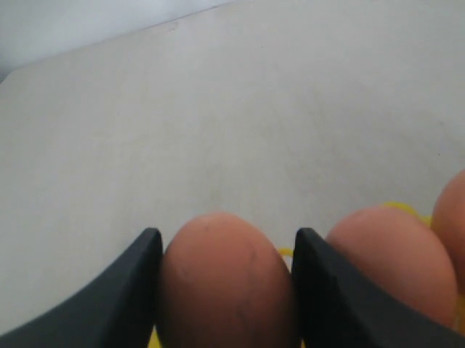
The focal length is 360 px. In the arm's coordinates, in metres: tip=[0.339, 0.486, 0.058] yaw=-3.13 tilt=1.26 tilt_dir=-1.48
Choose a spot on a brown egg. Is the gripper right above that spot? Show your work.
Brown egg: at (227, 293)
Going straight down, the gripper lands at: (229, 254)
Error right in the image ≈ 0.004 m
Error up in the image ≈ -0.025 m
Image right, in the arm's axes = (cos(yaw), sin(yaw)) = (cos(-3.13), sin(-3.13)) = (-1.000, -0.012)
Image up, in the arm's axes = (-sin(yaw), cos(yaw)) = (0.012, -1.000)
Move = error right · image right + error up · image up = 0.004 · (-1.000, -0.012) + (-0.025) · (0.012, -1.000) = (-0.004, 0.025) m
New position = tip + move = (0.339, 0.486) + (-0.004, 0.025) = (0.335, 0.511) m
Distance to move = √((-0.004)² + 0.025²) = 0.025 m
Lined up (within 0.02 m)? 0.025 ≥ 0.02, so no
